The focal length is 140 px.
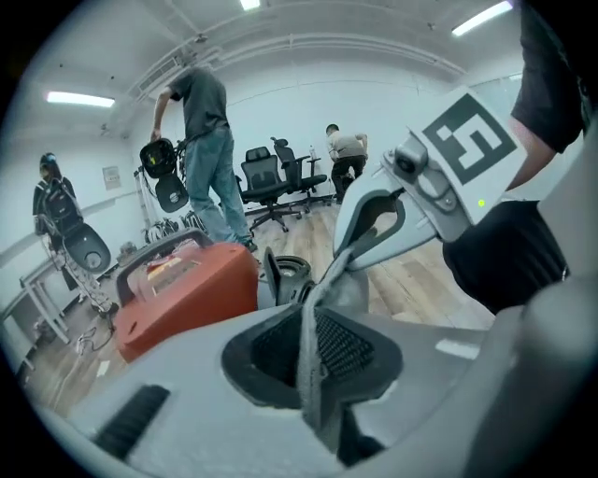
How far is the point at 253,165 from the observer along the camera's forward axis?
181.5 cm

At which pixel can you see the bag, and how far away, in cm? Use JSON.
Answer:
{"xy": [350, 281], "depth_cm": 14.5}

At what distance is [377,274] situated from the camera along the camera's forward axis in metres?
0.631

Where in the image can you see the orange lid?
[188,290]

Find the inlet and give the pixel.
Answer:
[285, 275]

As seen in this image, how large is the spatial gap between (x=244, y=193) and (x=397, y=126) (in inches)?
118.50

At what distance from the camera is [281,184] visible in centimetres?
135.6

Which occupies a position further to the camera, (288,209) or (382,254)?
(288,209)

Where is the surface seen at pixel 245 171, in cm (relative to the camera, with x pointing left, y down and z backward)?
(80.7, -90.8, -180.1)

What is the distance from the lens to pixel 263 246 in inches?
48.04

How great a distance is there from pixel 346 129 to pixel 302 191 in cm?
140.6

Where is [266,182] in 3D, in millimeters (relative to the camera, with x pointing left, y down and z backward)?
(479, -711, -1779)

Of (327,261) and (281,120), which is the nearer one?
(327,261)

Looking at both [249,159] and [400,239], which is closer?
[400,239]

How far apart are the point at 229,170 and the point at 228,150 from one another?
14.4 centimetres

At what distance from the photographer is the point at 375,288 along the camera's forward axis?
558 mm

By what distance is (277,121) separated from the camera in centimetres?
204.8

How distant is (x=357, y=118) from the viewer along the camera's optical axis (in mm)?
1999

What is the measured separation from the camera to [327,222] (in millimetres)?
1434

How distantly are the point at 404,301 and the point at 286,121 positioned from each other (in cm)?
283.7
